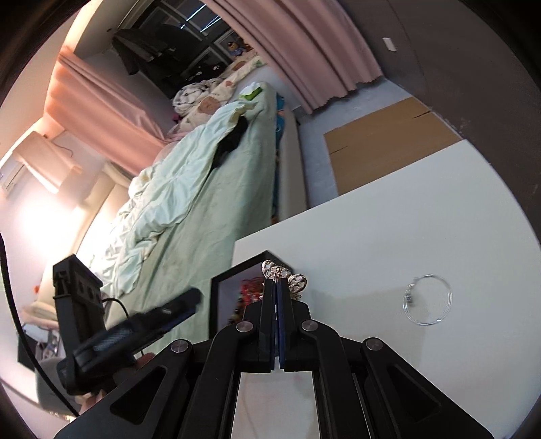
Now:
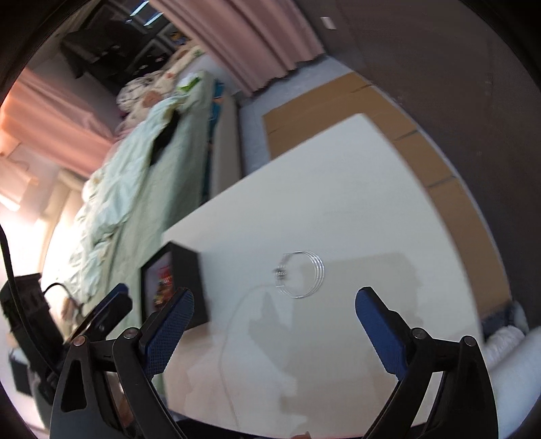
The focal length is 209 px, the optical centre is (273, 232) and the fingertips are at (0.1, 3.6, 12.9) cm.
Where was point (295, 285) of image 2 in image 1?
[421, 312]
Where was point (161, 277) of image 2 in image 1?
[241, 292]
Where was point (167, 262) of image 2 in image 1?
[255, 273]
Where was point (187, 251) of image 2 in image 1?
[282, 264]
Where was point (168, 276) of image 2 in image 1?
[255, 292]
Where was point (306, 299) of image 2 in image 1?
[435, 327]
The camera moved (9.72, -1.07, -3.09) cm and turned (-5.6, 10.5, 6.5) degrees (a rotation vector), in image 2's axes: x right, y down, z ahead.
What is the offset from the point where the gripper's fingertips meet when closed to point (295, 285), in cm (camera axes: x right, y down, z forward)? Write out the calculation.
Match in image 1: (421, 312)
Lens distortion: too large to triangulate
Estimated depth ≈ 21.3 cm
Right of the camera ≈ 2.3 cm
Down from the camera ≈ 5.6 cm
Offset = (right, down, depth) − fingertips = (2.3, 5.6, 21.3) − (0.1, 3.6, 12.9) = (2.2, 2.0, 8.4) cm
Would the fingertips close on that exact spot? no
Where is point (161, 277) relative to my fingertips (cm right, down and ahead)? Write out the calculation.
Match in image 1: (241, 292)
Lens distortion: too large to triangulate
Estimated depth ≈ 30.1 cm
Right of the camera ≈ -18.4 cm
Down from the camera ≈ 7.3 cm
Offset = (right, down, depth) − fingertips = (-18.4, 7.3, 30.1) − (0.1, 3.6, 12.9) = (-18.5, 3.7, 17.2) cm
Would the fingertips close on that exact spot? no
